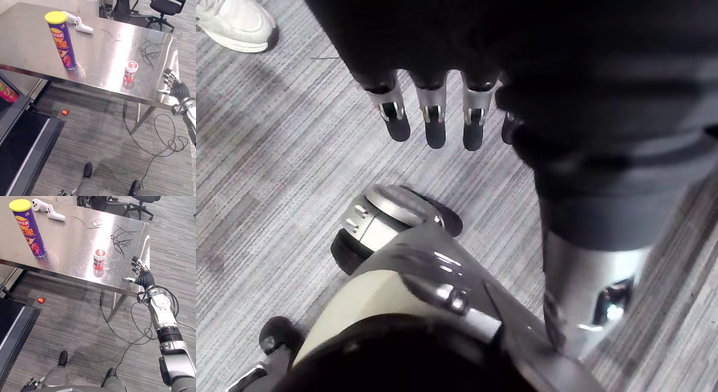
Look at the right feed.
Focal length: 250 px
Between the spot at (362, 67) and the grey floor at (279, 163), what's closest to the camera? the spot at (362, 67)
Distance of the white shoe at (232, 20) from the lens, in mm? 493 mm
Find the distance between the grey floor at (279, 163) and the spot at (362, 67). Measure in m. 0.549 m
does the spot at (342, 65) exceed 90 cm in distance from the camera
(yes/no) no
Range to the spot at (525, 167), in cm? 62.0 cm
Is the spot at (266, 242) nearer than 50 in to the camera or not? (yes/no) yes
